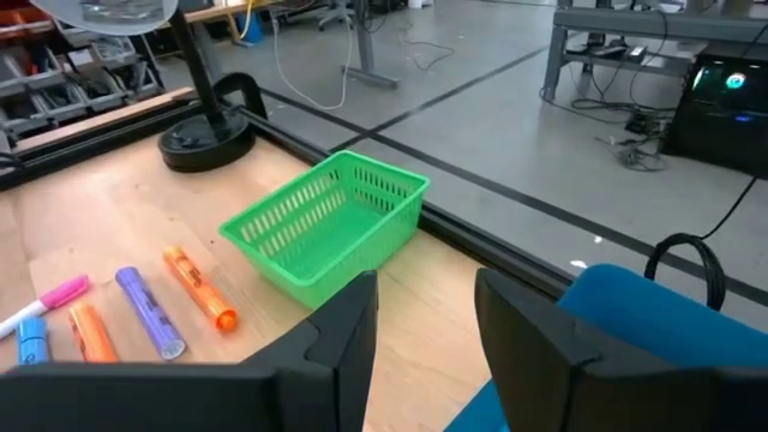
Does the right side of the frame lie nearer to the blue marker at [30, 334] than the left side does?
Answer:
no
In a list sorted by increasing x-coordinate, would an object exactly at the image centre come before or after the blue marker at [30, 334]?
Answer:
after
In the camera image, with column numbers increasing leftward, does the orange marker at [209, 299] have a smaller or larger column number than the gripper?
Answer:
larger
If someone accidentally deleted half the image and the orange marker at [209, 299] survived, which half went, left or right?
Answer:
right
